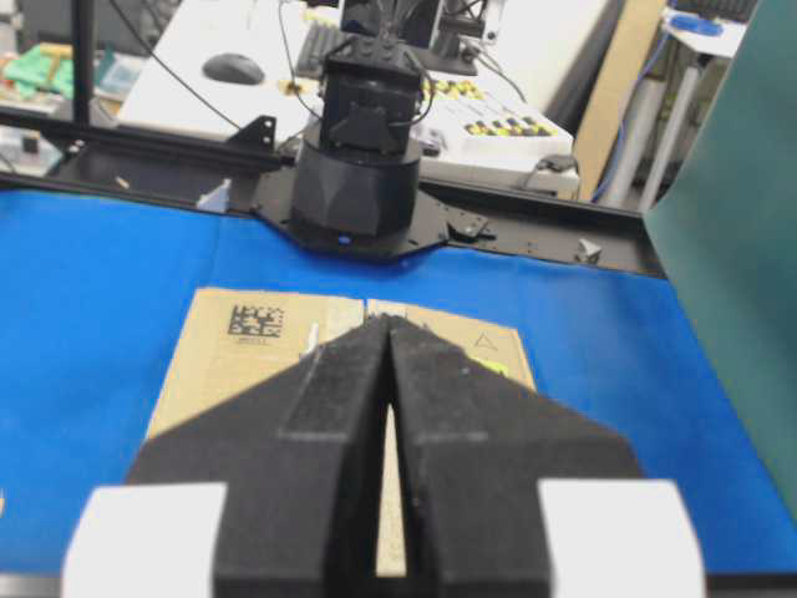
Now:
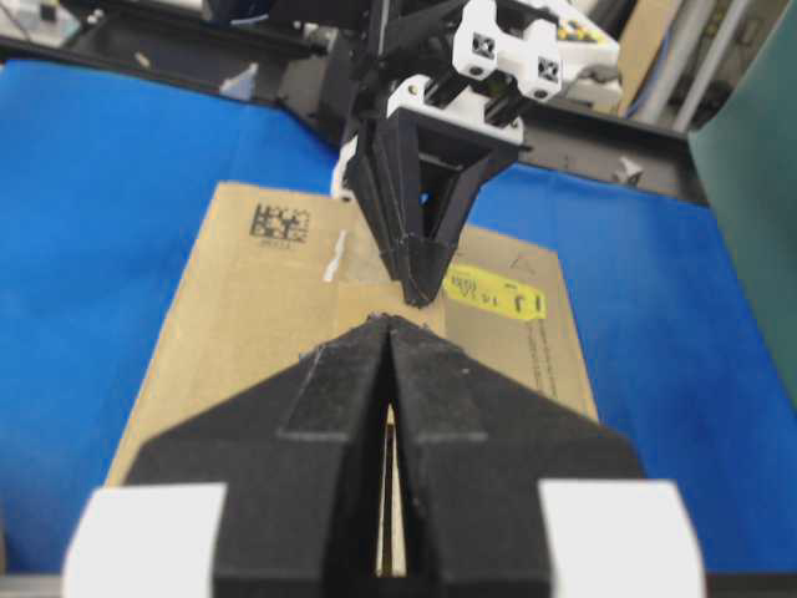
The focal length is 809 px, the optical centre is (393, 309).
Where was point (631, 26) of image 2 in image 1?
[587, 118]
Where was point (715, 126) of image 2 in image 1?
[666, 201]
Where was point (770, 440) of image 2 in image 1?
[742, 495]
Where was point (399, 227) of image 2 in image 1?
moved
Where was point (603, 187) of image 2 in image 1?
[564, 268]
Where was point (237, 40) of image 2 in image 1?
[210, 159]
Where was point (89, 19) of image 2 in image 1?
[70, 148]
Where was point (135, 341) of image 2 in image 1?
[124, 446]
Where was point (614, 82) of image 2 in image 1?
[571, 170]
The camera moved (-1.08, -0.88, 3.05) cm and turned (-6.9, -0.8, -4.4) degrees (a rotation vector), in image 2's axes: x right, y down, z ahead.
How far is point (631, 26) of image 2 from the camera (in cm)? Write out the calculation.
Match in image 1: (587, 118)
Lens distortion: small
Without the rotation = (587, 118) rotated by (6.9, 0.8, 4.4) degrees = (625, 28)
Shift in x = 625 - 631 = -6 px, too small to triangulate
Depth: about 261.7 cm
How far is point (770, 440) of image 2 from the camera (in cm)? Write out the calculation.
Match in image 1: (742, 495)
Lens distortion: small
Without the rotation = (742, 495) rotated by (6.9, 0.8, 4.4) degrees = (736, 422)
Shift in x = 736 - 770 = -34 px
Pixels from centre = 736 - 393 = 343 px
Depth = (focal length * move right - pixels from centre * move ahead) / shift = (809 * (-1.08) - 343 * 3.05) / (-34) = (-873.72 - 1046.15) / (-34) = -1919.87 / (-34) = 56.5 cm
